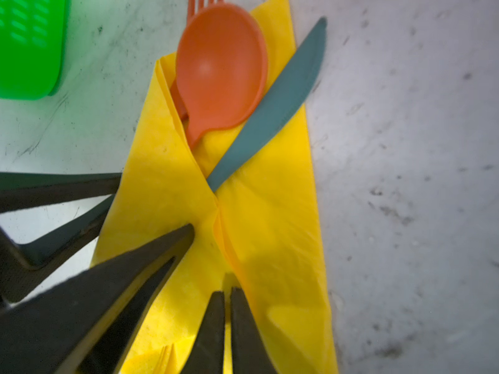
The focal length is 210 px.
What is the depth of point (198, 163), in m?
0.103
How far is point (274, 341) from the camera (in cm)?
8.7
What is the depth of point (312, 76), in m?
0.080
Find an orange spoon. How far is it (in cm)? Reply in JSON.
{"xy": [221, 63], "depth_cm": 8.7}
